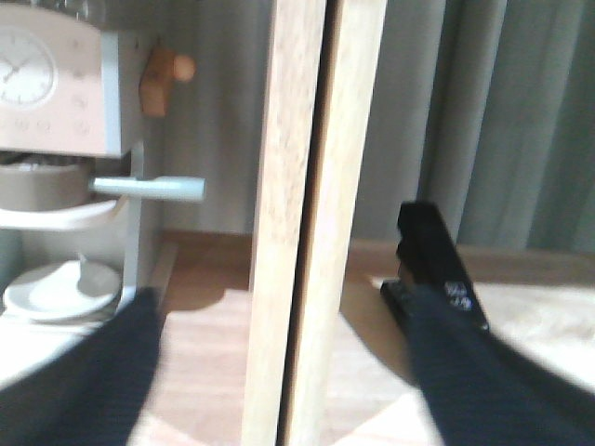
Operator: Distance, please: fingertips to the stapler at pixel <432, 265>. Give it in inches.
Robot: 10.0 in away.
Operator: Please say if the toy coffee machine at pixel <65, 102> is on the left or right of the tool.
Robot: I'd say left.
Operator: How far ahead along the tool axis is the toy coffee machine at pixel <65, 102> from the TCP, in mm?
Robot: The toy coffee machine at pixel <65, 102> is 167 mm ahead.
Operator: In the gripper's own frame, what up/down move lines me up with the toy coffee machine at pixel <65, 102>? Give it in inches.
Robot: The TCP, moving up or down in the gripper frame to center on the toy coffee machine at pixel <65, 102>, needs to go 1.1 in up.
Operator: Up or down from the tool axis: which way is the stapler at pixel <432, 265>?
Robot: In the end effector's frame, the vertical direction toward the stapler at pixel <432, 265> is down.
